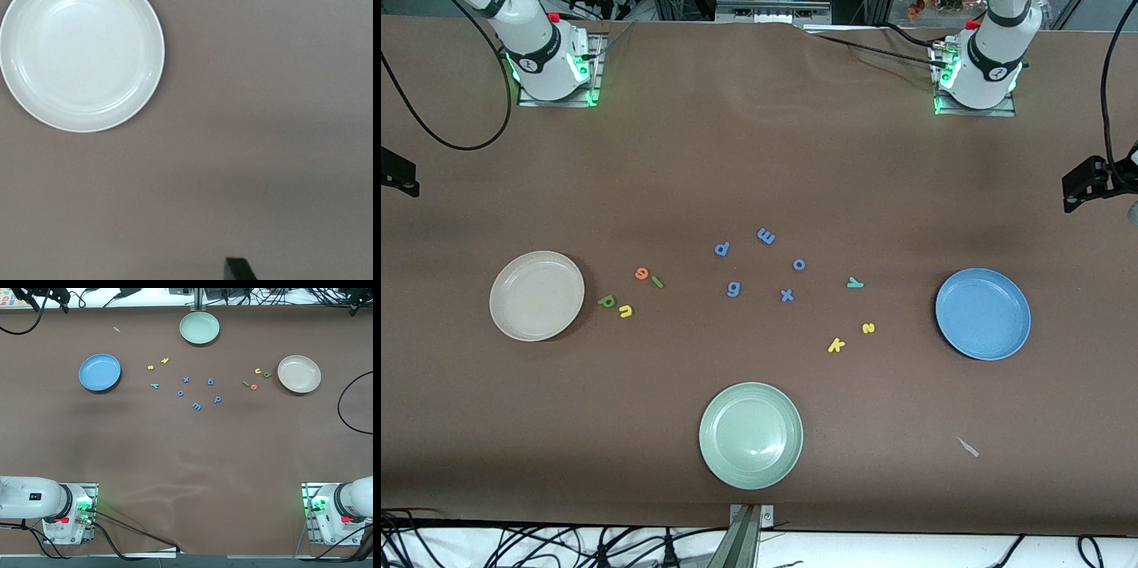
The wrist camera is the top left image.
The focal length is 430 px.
- How far ahead of the fingertips, along the approach axis, is the beige plate @ (80,48)? Reply in plain English.
- 0.384 metres or so.
- I need to line up with the beige plate @ (80,48). How far sideways? Reply in plain English.
- From here, 0.046 metres to the left.
- Measure how far the beige plate @ (80,48) sits above or below the gripper's centerline in the wrist view. Reply in plain English.
- Should be 0.092 metres up.
